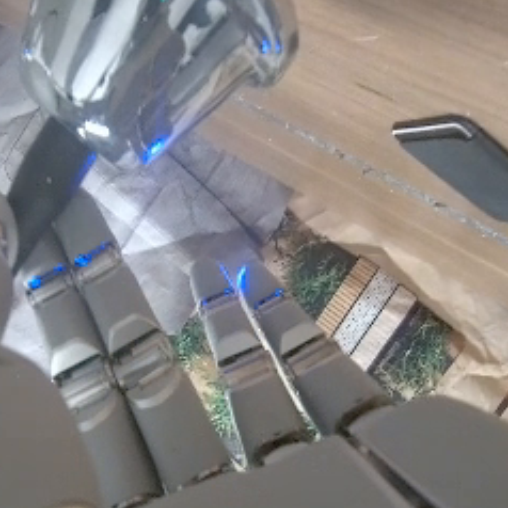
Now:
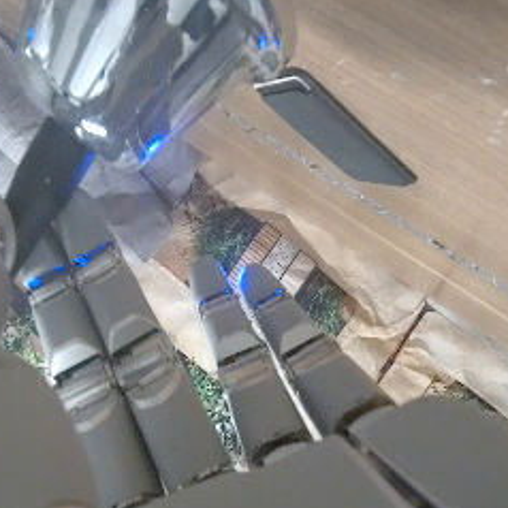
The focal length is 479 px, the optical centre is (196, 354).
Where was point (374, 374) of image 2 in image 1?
[487, 415]
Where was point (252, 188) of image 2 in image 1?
[346, 222]
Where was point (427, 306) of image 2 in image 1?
out of view
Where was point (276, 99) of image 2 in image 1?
[420, 145]
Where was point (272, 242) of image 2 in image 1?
[368, 276]
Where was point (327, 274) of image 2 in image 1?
[430, 308]
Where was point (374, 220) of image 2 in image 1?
[502, 257]
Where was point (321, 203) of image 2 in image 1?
[433, 239]
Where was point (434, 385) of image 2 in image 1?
out of view
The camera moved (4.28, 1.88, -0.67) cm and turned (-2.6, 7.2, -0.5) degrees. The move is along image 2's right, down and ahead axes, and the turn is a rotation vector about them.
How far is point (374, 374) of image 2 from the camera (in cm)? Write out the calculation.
In image 1: (487, 415)
Lens distortion: small, but non-square pixels can throw off triangulation
Estimated depth ~ 63.0 cm
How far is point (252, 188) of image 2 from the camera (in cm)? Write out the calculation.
In image 1: (346, 222)
Lens distortion: small, but non-square pixels can throw off triangulation
Estimated depth ~ 63.9 cm
